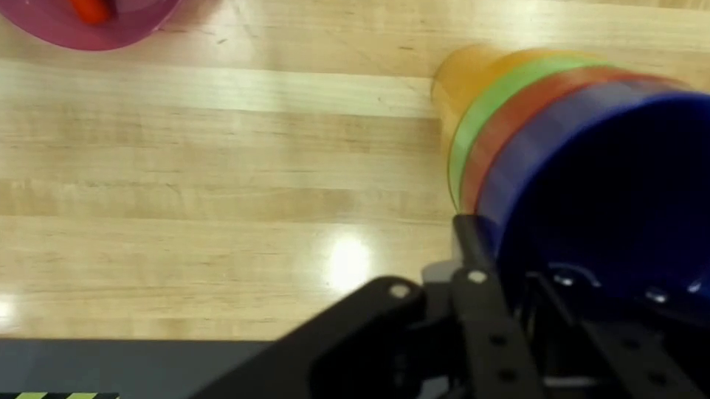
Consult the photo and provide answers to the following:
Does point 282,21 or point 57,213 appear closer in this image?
point 282,21

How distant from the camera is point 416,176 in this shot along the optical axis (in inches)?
14.53

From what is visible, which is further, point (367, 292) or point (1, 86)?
point (1, 86)

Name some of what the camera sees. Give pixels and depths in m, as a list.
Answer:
- pink bowl (18, 7): 0.301 m

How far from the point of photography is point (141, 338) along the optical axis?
410mm

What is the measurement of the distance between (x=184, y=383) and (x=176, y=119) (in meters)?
1.318

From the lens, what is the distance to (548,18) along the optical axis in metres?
0.337

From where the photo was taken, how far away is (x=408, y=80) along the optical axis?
349 mm

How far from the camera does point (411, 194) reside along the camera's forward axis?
0.373 m

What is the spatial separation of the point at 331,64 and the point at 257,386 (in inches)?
10.99

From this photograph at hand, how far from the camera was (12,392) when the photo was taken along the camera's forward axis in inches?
59.77

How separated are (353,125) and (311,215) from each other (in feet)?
0.229

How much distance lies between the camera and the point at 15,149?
1.197 ft

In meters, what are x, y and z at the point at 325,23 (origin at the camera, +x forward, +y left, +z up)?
(0.339, 0.018, 0.110)

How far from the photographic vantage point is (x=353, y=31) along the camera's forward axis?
0.340m

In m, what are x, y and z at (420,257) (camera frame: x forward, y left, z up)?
(0.388, -0.047, -0.041)

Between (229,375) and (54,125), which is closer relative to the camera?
(229,375)

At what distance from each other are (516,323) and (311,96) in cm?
27.3
